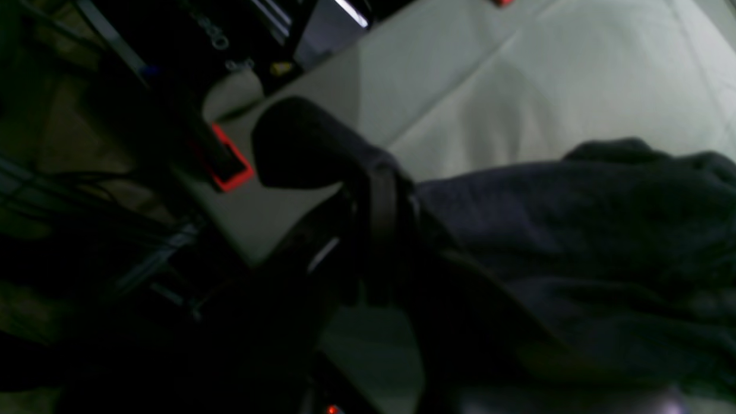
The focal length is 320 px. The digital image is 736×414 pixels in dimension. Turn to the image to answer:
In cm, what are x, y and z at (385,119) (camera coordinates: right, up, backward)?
(1.6, 8.0, -29.6)

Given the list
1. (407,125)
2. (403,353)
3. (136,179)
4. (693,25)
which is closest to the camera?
(403,353)

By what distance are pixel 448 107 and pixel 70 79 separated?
1.318 meters

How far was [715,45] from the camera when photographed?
0.390m

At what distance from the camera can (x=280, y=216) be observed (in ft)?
0.841

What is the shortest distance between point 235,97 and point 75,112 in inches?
43.77

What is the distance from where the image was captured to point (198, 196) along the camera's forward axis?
0.252m

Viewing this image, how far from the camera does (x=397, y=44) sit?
1.059 feet

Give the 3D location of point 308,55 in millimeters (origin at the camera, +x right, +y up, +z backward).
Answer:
(-142, 362, -774)

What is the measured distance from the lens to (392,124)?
29.6 centimetres

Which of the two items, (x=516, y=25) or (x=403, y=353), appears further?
(x=516, y=25)

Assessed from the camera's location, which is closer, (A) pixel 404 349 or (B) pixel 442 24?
(A) pixel 404 349

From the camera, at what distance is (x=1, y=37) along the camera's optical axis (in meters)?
0.988

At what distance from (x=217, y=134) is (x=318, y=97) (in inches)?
3.66

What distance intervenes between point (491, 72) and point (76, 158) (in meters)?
1.209

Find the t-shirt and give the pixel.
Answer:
(578, 230)

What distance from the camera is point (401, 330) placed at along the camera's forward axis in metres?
0.245

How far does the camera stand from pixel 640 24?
382 millimetres
